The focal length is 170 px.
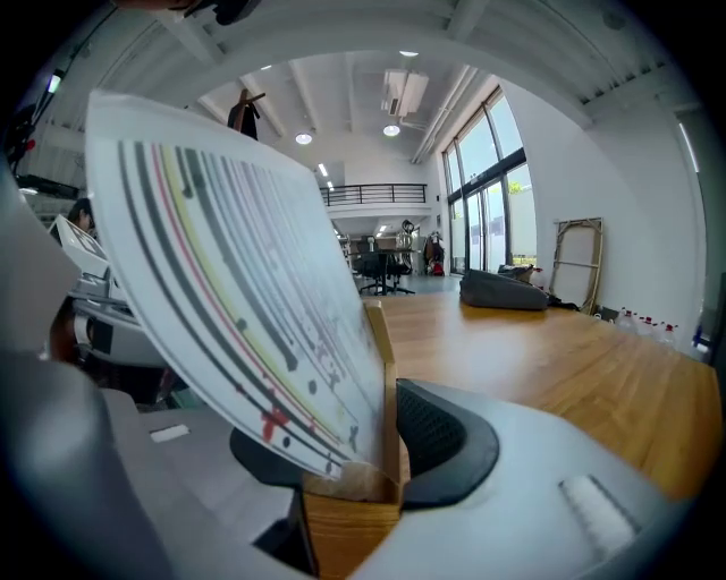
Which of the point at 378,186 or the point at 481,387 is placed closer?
the point at 481,387

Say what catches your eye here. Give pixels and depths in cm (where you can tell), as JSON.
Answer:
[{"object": "dark bag", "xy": [504, 291], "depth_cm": 47.1}, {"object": "printed card", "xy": [226, 272]}]

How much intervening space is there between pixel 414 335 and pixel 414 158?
6.71 m

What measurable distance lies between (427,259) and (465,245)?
133.3 centimetres

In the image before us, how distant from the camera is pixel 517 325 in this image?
1.132ft

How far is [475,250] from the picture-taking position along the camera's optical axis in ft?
12.69

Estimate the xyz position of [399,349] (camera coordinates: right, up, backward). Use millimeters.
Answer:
(71, -105, -315)

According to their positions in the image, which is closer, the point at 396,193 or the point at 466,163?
the point at 466,163

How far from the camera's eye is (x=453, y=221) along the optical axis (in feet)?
15.73

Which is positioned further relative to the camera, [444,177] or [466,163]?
[444,177]

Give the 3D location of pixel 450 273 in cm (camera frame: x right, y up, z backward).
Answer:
(285.4, 67.5, -517.2)

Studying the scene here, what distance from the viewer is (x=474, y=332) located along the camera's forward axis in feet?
1.15

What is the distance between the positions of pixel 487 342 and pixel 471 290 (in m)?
0.31

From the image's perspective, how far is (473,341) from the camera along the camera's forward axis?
12.19 inches

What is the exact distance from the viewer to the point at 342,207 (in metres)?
5.13

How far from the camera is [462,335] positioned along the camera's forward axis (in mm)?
342

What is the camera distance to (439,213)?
4.95 meters

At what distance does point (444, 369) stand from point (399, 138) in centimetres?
698.4
